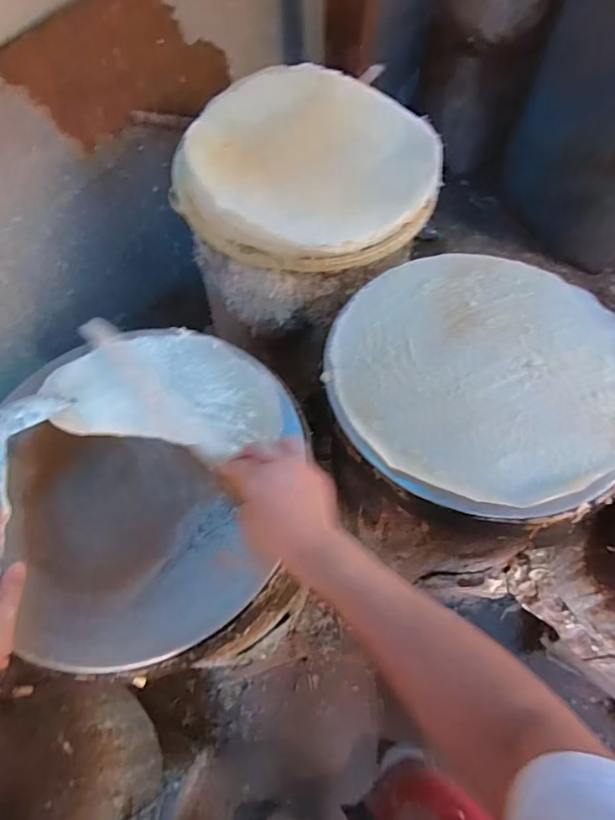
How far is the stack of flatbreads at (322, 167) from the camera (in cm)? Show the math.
Edges: (171, 167), (442, 167)
Actual size ≈ 41.0 cm
Apparent size = 442 - 171 = 271 px
Focal length ≈ 510 px
Depth = focal length × actual size / apparent size = 510 × 41.0 / 271 = 77.2 cm
